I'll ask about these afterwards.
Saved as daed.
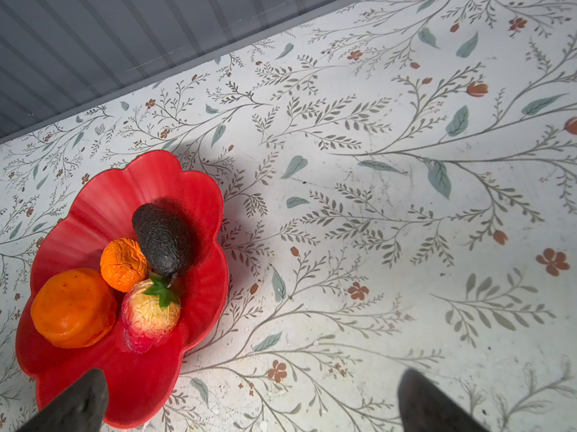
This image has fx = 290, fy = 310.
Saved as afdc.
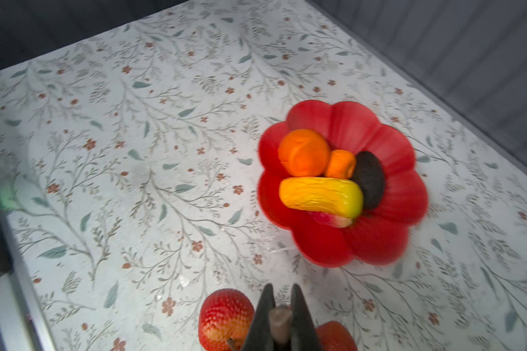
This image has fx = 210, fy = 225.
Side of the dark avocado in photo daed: left.
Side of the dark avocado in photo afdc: right.
